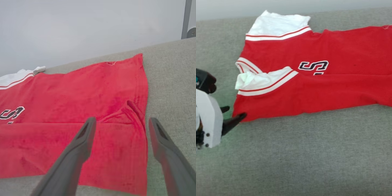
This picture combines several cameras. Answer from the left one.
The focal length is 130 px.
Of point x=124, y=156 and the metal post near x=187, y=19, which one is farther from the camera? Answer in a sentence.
In terms of distance to the camera, between the metal post near x=187, y=19 and point x=124, y=156 the larger belongs to the metal post near x=187, y=19.

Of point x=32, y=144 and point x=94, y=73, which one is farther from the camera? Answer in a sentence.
In terms of distance to the camera, between point x=94, y=73 and point x=32, y=144 the larger belongs to point x=94, y=73.

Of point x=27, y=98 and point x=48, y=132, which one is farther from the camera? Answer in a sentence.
In terms of distance to the camera, between point x=48, y=132 and point x=27, y=98 the larger belongs to point x=27, y=98.

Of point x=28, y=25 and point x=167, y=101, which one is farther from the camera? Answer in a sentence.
In terms of distance to the camera, between point x=167, y=101 and point x=28, y=25 the larger belongs to point x=28, y=25.

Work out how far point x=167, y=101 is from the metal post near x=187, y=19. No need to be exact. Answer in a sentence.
Between point x=167, y=101 and the metal post near x=187, y=19, the distance is 374 millimeters.

